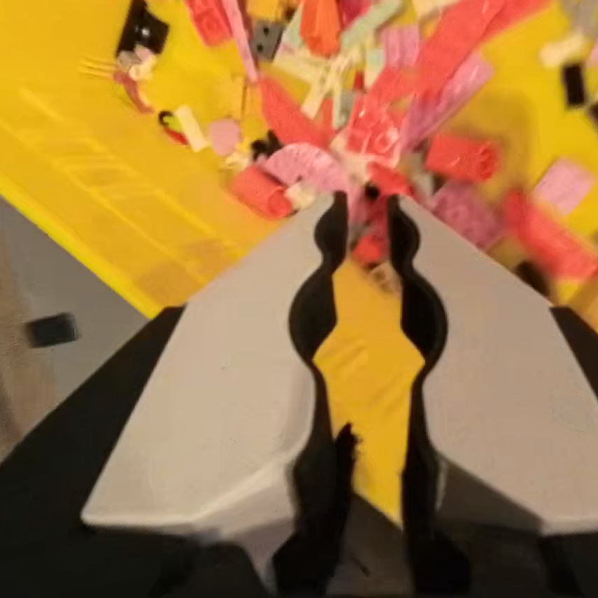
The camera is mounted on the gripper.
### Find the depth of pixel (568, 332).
86 mm.

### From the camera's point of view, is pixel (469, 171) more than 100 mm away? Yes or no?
Yes.

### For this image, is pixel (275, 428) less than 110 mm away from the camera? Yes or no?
Yes.

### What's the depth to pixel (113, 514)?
70 mm.

